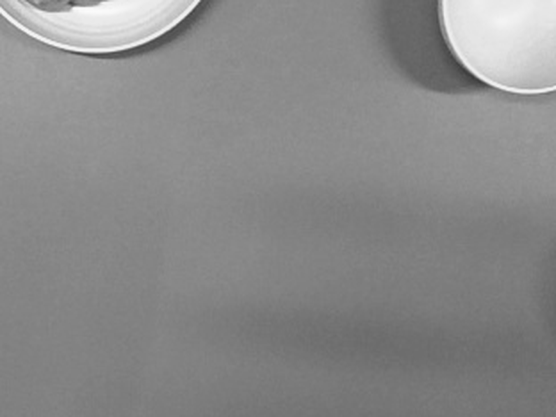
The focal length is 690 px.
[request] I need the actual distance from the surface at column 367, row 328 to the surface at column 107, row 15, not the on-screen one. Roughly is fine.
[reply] roughly 33 centimetres
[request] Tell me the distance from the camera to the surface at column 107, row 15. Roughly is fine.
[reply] roughly 53 centimetres
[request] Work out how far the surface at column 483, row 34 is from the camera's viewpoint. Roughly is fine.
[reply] roughly 57 centimetres
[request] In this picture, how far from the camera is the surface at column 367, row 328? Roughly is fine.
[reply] roughly 60 centimetres
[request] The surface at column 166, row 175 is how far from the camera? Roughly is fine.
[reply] roughly 56 centimetres
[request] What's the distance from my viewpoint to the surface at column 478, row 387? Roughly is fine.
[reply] roughly 62 centimetres
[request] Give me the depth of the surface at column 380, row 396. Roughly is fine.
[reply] roughly 61 centimetres
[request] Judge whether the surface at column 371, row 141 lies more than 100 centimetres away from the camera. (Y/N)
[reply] N
